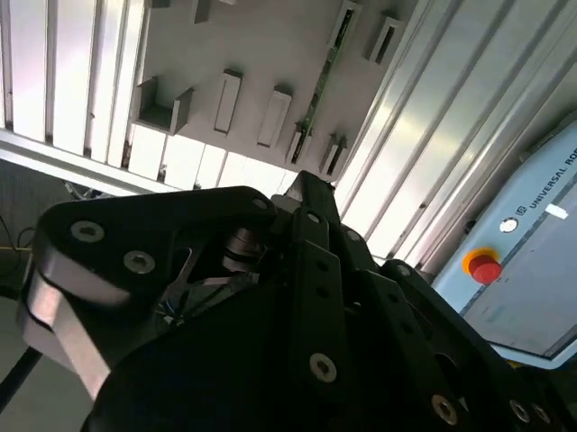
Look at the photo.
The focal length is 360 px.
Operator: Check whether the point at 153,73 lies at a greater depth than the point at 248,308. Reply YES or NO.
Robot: YES
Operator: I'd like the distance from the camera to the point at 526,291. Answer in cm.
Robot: ~40.2cm
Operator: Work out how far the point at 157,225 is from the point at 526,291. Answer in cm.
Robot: ~44.6cm
